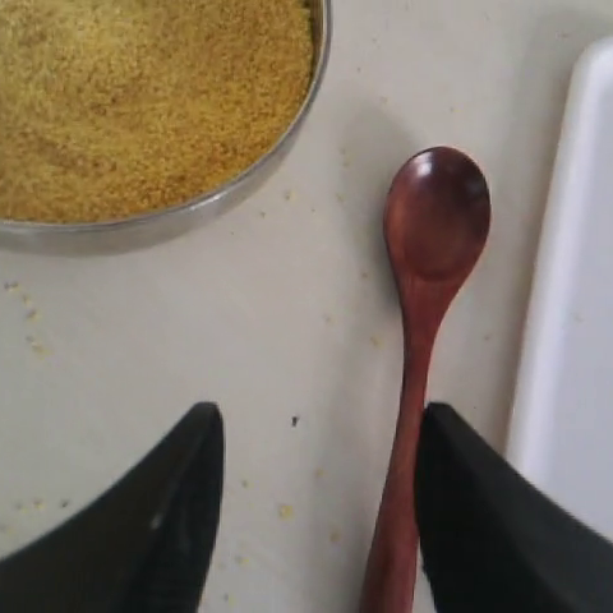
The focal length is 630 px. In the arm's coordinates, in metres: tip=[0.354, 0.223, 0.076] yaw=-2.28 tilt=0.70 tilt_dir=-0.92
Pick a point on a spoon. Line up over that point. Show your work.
Spoon: at (437, 211)
Where the gripper would land: (271, 464)
Error right in the image ≈ 0.056 m
Error up in the image ≈ 0.091 m
Image right, in the arm's axes = (cos(yaw), sin(yaw)) = (cos(-2.28), sin(-2.28)) = (-0.651, -0.759)
Image up, in the arm's axes = (-sin(yaw), cos(yaw)) = (0.759, -0.651)
Move = error right × image right + error up × image up = 0.056 × (-0.651, -0.759) + 0.091 × (0.759, -0.651) = (0.033, -0.102) m
Target = tip + move = (0.354, 0.223) + (0.033, -0.102) = (0.387, 0.121) m
Length of the move = √(0.033² + (-0.102)²) = 0.107 m
Already lined up (within 0.02 m)? 0.107 ≥ 0.02, so no
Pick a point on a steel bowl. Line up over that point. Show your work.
Steel bowl: at (142, 230)
Where the gripper would land: (271, 464)
Error right in the image ≈ -0.041 m
Error up in the image ≈ 0.053 m
Image right, in the arm's axes = (cos(yaw), sin(yaw)) = (cos(-2.28), sin(-2.28)) = (-0.651, -0.759)
Image up, in the arm's axes = (-sin(yaw), cos(yaw)) = (0.759, -0.651)
Move = error right × image right + error up × image up = -0.041 × (-0.651, -0.759) + 0.053 × (0.759, -0.651) = (0.067, -0.003) m
Target = tip + move = (0.354, 0.223) + (0.067, -0.003) = (0.421, 0.220) m
Length of the move = √(0.067² + (-0.003)²) = 0.067 m
Already lined up (within 0.02 m)? 0.067 ≥ 0.02, so no
